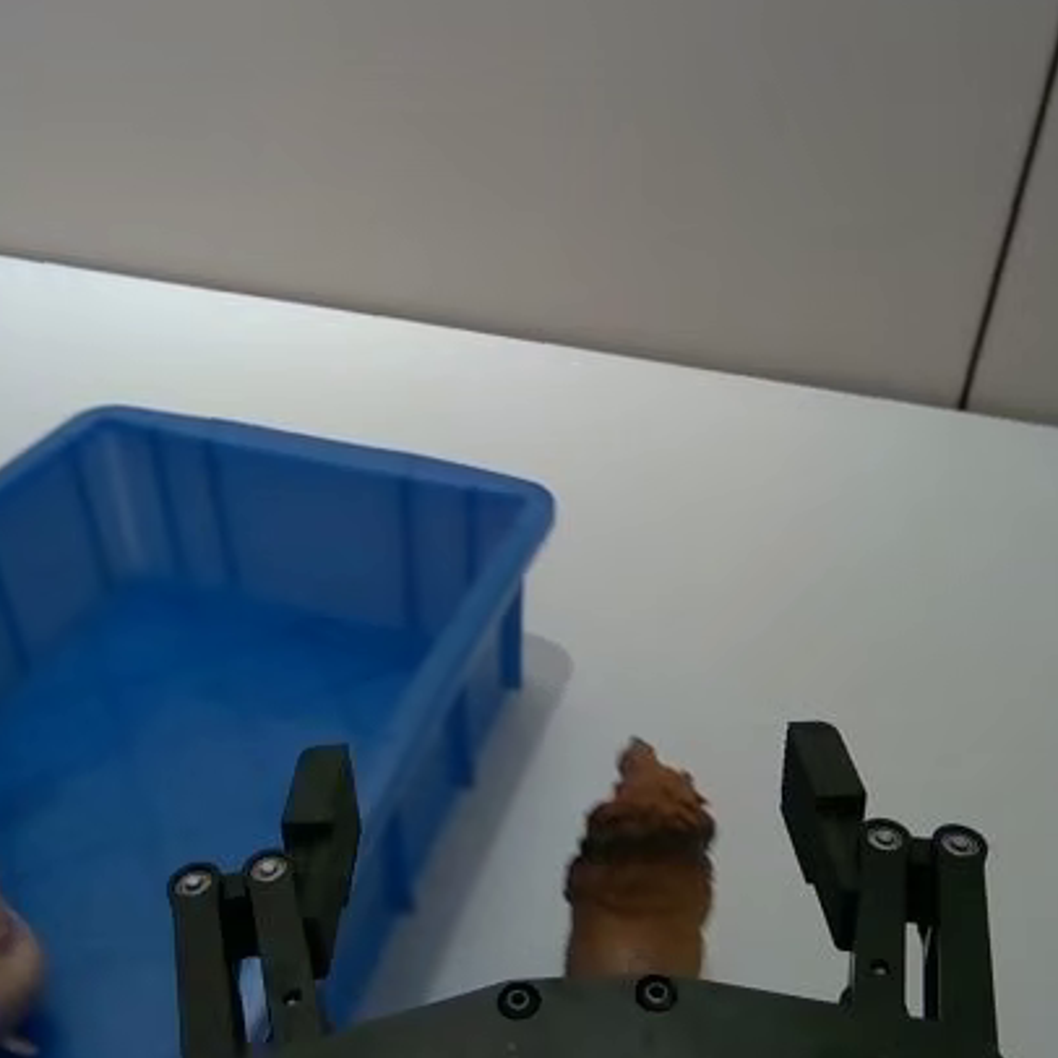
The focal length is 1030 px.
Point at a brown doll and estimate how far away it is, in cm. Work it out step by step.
Position in the image: (642, 871)
Endpoints: (575, 857), (713, 862)
Size in the image = √((713 − 575)² + (862 − 857)²) = 138 px
Actual size ≈ 3.1 cm
Depth = focal length × actual size ÷ size in the image = 1030 × 3.1 ÷ 138 = 23.1 cm
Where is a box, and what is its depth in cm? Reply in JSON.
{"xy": [340, 530], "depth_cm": 36.0}
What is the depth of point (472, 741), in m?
0.321
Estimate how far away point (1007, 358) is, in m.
0.521
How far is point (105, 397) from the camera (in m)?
0.523
